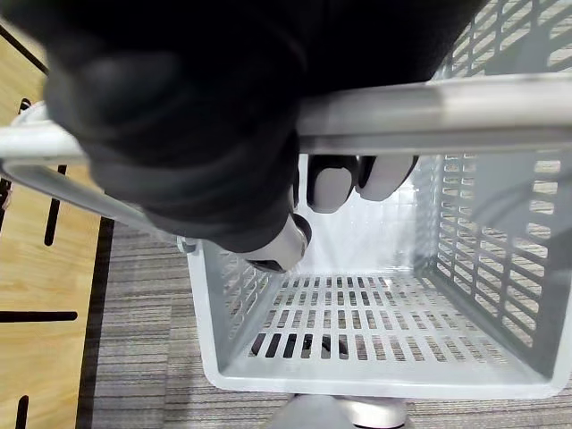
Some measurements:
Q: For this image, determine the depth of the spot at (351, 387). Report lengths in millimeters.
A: around 208 millimeters
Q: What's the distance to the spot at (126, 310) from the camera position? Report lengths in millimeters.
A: around 737 millimeters
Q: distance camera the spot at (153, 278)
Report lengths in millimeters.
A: around 747 millimeters
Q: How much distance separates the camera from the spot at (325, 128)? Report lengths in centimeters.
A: around 6.4 centimeters
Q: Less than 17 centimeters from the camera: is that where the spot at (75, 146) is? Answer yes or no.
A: yes
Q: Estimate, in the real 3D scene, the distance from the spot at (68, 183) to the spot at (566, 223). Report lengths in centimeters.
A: around 28.0 centimeters
